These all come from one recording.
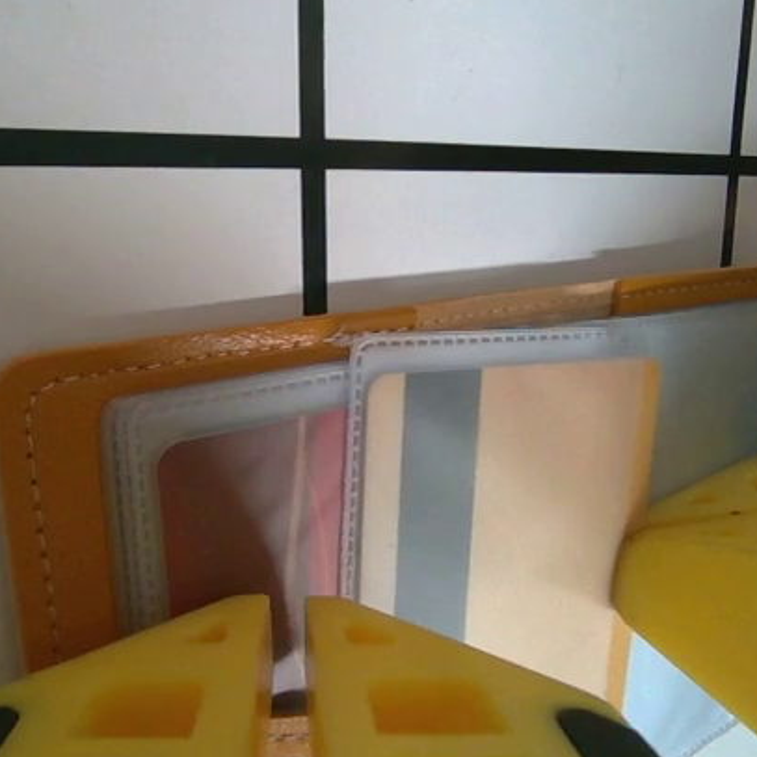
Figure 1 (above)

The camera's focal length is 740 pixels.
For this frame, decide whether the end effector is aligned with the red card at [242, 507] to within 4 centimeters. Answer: yes
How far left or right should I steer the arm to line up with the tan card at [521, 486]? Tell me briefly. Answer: About 3.5 centimeters right.
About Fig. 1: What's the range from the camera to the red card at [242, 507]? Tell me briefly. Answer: It's 9.0 centimeters away.
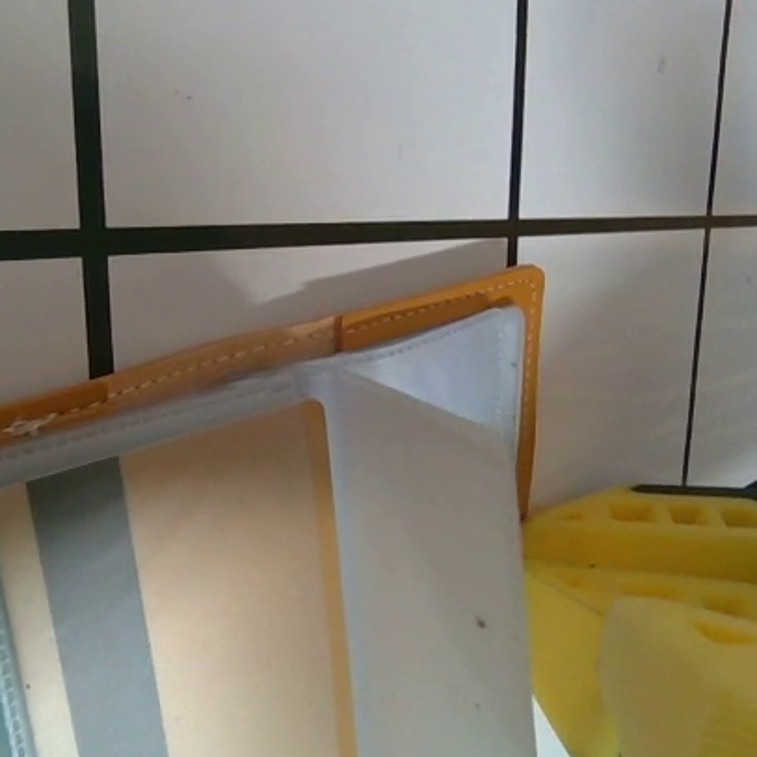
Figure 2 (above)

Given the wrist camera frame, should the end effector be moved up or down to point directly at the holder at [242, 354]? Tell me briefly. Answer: I'd say up.
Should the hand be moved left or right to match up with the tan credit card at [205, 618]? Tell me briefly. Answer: The tan credit card at [205, 618]? left.
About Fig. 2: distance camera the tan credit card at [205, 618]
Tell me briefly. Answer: Looks like 11.5 centimeters.
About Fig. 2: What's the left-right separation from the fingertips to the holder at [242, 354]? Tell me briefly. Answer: That's 0.7 centimeters left.
